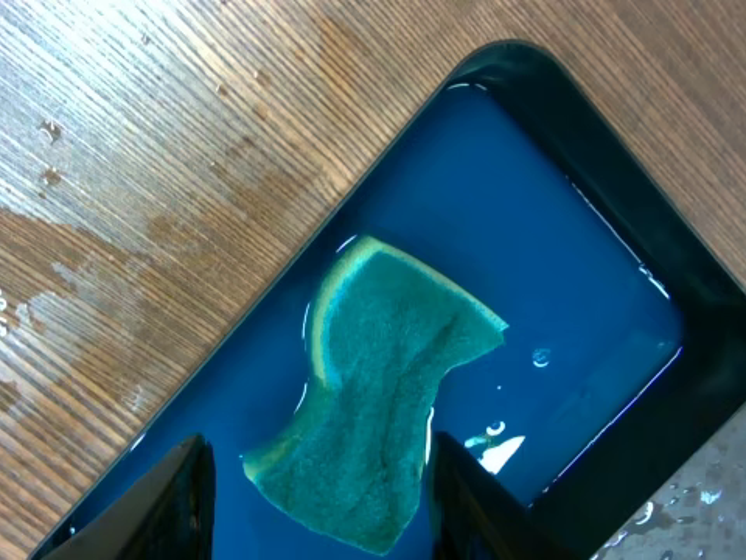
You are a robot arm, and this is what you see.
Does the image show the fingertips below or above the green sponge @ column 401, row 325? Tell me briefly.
In the image, the fingertips are below the green sponge @ column 401, row 325.
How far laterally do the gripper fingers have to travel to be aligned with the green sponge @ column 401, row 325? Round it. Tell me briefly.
About 3 cm to the right, I think.
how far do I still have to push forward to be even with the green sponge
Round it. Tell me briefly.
About 9 cm, forward only.
